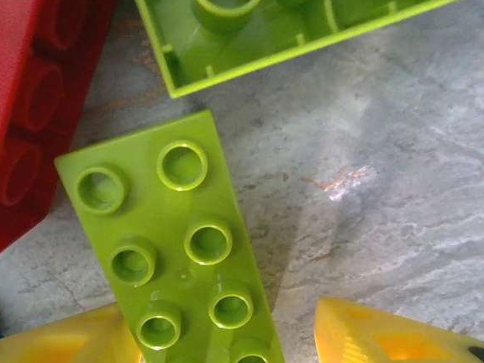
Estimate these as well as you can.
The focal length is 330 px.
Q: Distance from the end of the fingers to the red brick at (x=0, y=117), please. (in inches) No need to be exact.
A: The red brick at (x=0, y=117) is 3 in away.
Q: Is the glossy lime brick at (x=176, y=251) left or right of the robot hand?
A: Looks like left.
